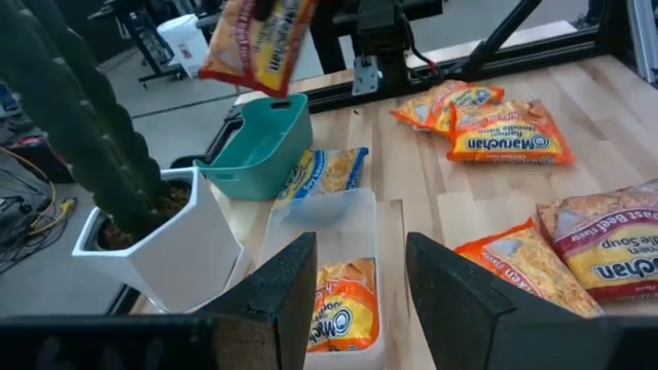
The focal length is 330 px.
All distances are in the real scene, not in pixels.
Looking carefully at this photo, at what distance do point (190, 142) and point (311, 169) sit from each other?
262.4cm

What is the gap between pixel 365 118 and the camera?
2.041 feet

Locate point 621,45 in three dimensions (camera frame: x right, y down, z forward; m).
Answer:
(0.465, -0.229, 0.530)

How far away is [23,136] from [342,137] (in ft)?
13.553

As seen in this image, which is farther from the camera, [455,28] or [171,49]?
[171,49]

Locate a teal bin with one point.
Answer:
[257,154]

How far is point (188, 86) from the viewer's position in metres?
3.892

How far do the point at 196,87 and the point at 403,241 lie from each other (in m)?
3.950

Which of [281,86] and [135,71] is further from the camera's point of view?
[135,71]

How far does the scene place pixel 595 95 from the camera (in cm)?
48.9

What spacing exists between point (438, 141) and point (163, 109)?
12.228 feet

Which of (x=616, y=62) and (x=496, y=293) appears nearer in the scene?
(x=496, y=293)

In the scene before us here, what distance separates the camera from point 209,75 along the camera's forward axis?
1.237 feet

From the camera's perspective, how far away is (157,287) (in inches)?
13.17

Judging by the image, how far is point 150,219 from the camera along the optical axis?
0.332 m

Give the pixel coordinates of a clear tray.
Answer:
[345, 235]

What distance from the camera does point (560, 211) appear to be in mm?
335

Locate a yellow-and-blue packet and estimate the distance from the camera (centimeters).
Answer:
[327,172], 47.3 centimeters

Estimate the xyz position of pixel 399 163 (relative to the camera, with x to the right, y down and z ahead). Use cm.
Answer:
(10.1, -3.6, 50.1)

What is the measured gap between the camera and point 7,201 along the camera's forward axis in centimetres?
267.7
